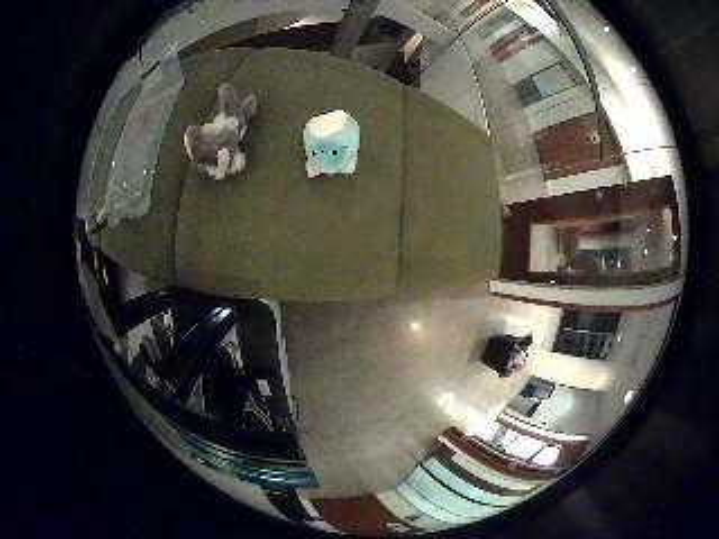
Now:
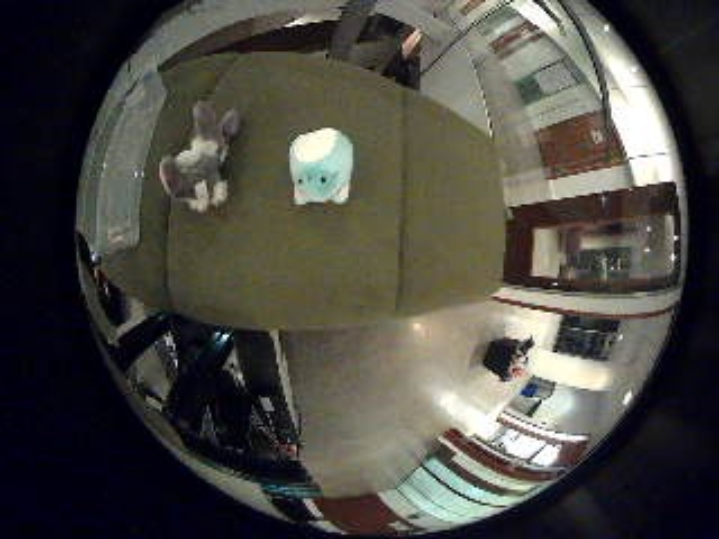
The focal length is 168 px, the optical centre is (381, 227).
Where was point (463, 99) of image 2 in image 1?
[462, 99]
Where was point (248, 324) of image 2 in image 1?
[251, 293]
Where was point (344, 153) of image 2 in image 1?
[354, 132]
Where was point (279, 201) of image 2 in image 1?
[292, 173]
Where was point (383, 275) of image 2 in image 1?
[385, 247]
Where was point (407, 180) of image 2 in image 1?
[408, 163]
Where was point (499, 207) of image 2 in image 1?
[496, 199]
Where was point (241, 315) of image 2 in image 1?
[246, 280]
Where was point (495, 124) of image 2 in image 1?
[493, 124]
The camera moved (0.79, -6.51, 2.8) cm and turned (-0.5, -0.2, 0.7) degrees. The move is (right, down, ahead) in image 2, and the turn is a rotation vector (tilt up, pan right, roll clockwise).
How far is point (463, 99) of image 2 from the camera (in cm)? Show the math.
In image 1: (462, 99)
Lens distortion: too large to triangulate
Estimated depth ≈ 210.4 cm
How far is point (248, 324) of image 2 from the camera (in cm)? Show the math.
In image 1: (251, 293)
Lens distortion: too large to triangulate
Estimated depth ≈ 25.2 cm
